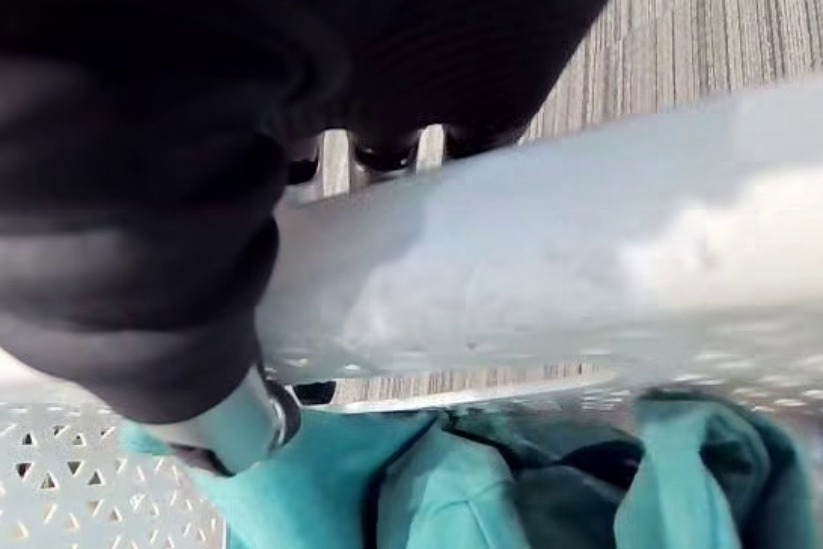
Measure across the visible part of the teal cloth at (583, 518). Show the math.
Actual size ≈ 17.5 cm
Edge pixels: (226, 518), (814, 518)
Size in pixels = 814 − 226 = 588 px
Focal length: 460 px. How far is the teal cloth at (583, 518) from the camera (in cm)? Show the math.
Distance = focal length × actual size ÷ size in pixels = 460 × 17.5 ÷ 588 = 13.7 cm
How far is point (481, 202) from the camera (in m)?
0.071
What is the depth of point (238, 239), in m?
0.059
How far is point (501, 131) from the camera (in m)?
0.082
